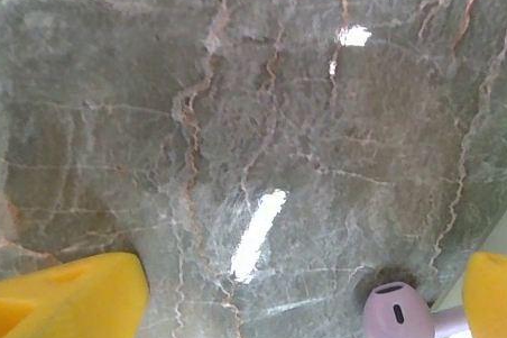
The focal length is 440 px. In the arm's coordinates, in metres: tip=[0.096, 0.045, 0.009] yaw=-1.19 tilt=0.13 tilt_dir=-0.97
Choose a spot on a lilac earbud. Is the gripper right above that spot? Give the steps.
Lilac earbud: at (398, 325)
Where the gripper would land: (299, 267)
Offset right in the image ~ 0.021 m
Offset up in the image ~ -0.013 m
Image right, in the arm's axes = (cos(yaw), sin(yaw)) = (cos(-1.19), sin(-1.19)) = (0.372, -0.928)
Image up, in the arm's axes = (-sin(yaw), cos(yaw)) = (0.928, 0.372)
Move = offset right * image right + offset up * image up = 0.021 * (0.372, -0.928) + (-0.013) * (0.928, 0.372) = (-0.004, -0.024) m
Target = tip + move = (0.096, 0.045) + (-0.004, -0.024) = (0.092, 0.021) m
Length of the move = sqrt((-0.004)**2 + (-0.024)**2) = 0.024 m
Lined up (within 0.02 m)? 0.024 >= 0.02, so no
